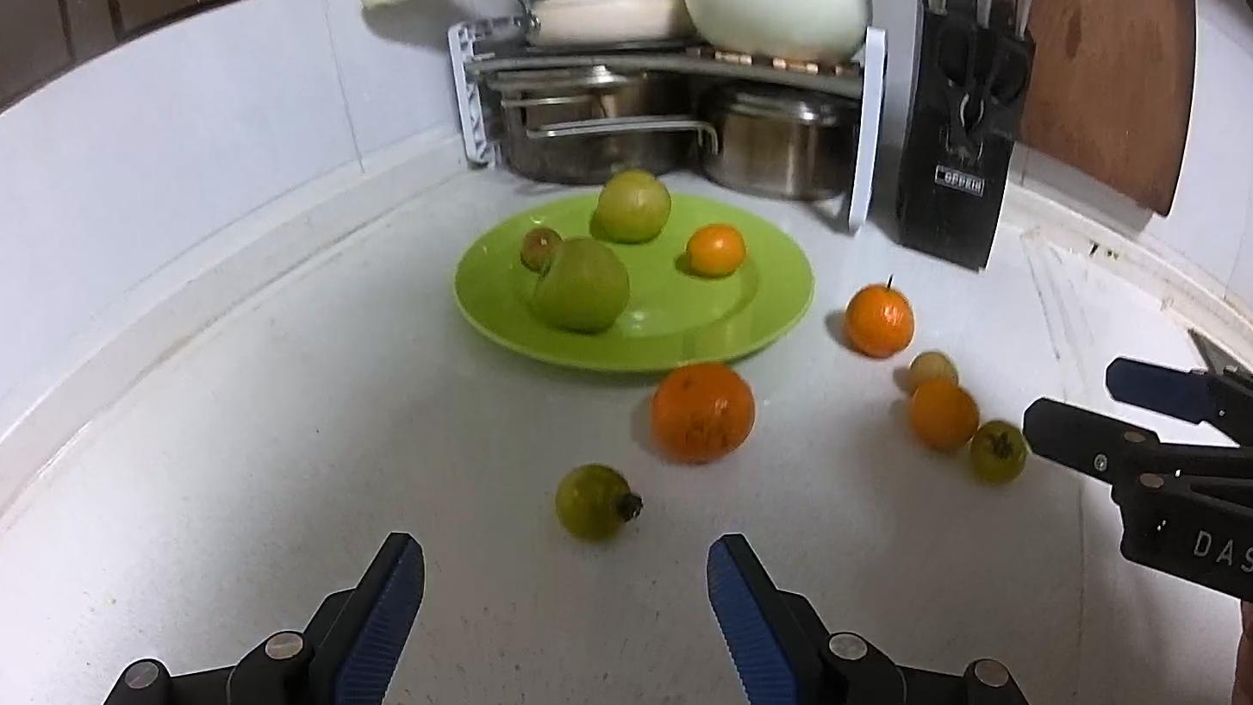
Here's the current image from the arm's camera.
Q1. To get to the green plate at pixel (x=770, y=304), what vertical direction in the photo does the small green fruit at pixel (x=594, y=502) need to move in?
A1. up

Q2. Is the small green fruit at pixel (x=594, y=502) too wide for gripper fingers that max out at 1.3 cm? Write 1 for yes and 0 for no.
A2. 1

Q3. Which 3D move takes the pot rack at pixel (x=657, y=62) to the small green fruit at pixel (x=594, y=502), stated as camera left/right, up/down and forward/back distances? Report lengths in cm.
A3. 6.4 to the left; 30.8 down; 17.2 back

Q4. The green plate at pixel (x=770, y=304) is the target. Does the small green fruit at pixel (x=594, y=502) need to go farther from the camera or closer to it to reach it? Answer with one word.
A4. farther

